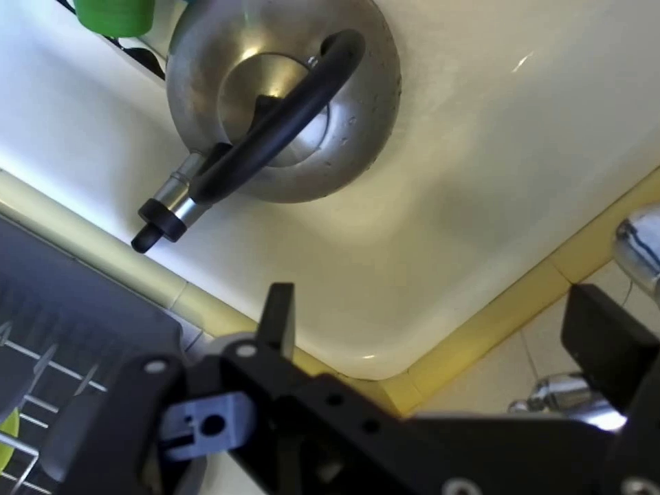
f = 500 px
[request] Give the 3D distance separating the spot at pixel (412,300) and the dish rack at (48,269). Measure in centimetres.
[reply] 28.4cm
